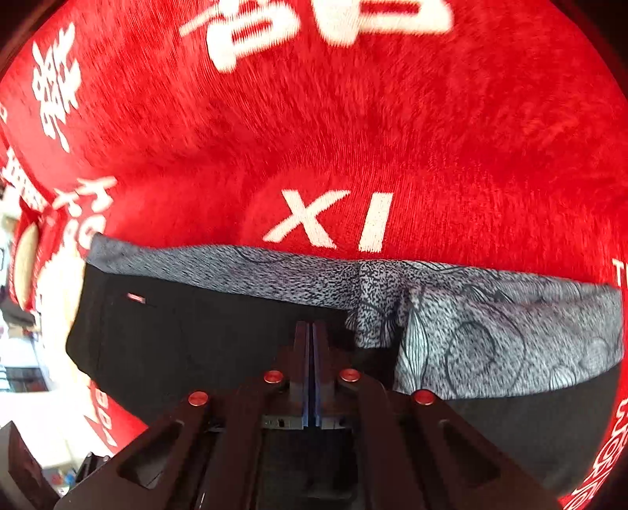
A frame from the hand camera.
(1) How far is the spot at pixel (318, 221) from where the picture was taken? Report lengths in cm.
Solution: 19.3 centimetres.
(2) From where this photo was taken, how far away is the spot at pixel (468, 112)? Report lengths in cm.
Solution: 10.2 centimetres.
(3) How far does the spot at pixel (300, 334) lie from the point of view of this shot? Report lengths in cm.
Solution: 11.1 centimetres.
(4) If I'm looking through this camera, how far away is the spot at pixel (233, 64)? Report lengths in cm.
Solution: 11.0 centimetres.
